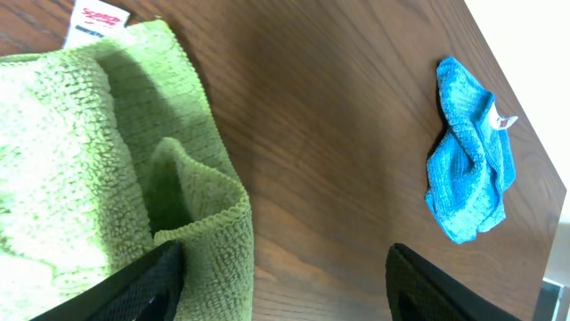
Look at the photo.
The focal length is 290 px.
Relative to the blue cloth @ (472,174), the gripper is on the left.
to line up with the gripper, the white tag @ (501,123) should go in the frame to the left.
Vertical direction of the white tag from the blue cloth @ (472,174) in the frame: up
